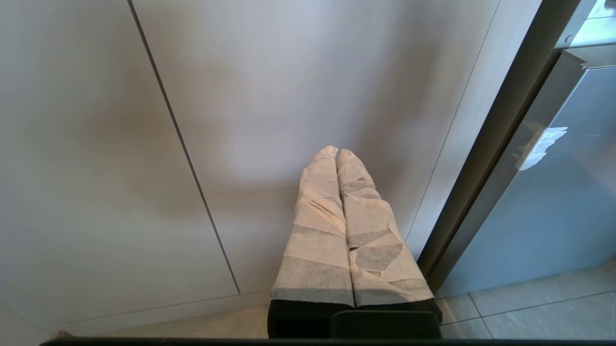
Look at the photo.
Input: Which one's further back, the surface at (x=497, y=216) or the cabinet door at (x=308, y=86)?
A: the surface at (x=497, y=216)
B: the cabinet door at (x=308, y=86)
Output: A
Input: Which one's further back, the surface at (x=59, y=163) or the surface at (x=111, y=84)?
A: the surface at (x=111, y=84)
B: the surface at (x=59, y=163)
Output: B
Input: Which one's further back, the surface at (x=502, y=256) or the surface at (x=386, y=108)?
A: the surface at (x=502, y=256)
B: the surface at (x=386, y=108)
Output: A
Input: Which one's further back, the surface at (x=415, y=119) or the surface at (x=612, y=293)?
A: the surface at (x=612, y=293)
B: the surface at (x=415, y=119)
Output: A
